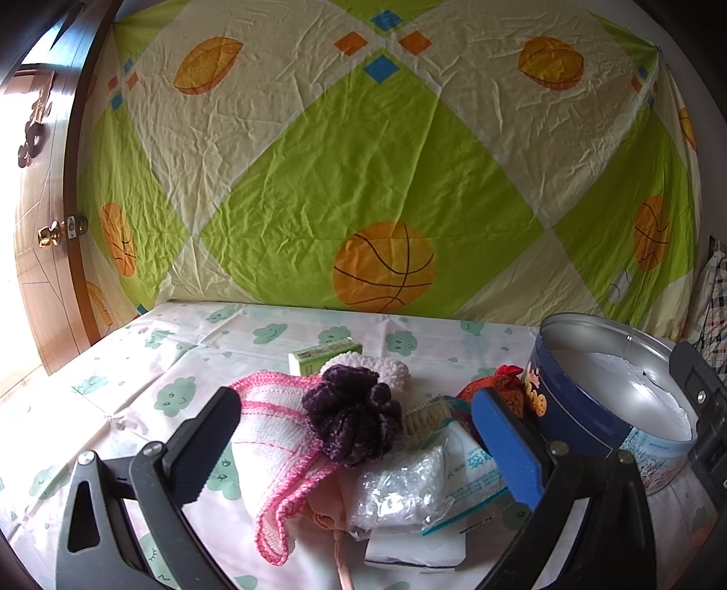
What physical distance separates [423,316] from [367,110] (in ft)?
1.061

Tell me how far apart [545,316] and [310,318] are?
409mm

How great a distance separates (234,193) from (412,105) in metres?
0.286

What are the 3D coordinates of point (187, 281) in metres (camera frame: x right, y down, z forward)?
(-0.312, -0.054, 0.448)

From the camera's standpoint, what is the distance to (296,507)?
0.376ft

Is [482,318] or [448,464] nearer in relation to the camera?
[448,464]

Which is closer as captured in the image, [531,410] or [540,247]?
[531,410]

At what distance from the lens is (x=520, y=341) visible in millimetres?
368

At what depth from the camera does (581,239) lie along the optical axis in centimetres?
34.2

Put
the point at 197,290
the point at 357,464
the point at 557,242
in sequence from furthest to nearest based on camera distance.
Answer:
1. the point at 197,290
2. the point at 557,242
3. the point at 357,464

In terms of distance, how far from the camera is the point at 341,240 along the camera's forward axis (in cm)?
38.1

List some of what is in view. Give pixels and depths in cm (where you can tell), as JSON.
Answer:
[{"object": "fluffy white puff", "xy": [386, 365], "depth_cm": 21.4}, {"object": "crinkled clear plastic bag", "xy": [400, 489]}, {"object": "dark purple scrunchie", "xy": [352, 417], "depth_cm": 14.0}, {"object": "printed white packet", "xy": [472, 462], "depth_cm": 12.9}, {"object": "white dishcloth", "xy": [277, 454], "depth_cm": 13.9}, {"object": "table", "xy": [136, 363], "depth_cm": 28.6}]

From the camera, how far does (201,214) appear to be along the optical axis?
387mm

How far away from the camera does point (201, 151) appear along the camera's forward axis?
13.51 inches

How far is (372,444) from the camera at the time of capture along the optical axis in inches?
5.37

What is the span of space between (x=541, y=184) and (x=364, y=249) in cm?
28.5

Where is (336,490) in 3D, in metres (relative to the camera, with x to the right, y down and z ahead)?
(-0.011, 0.100, 0.131)

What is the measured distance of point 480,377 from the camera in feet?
0.964
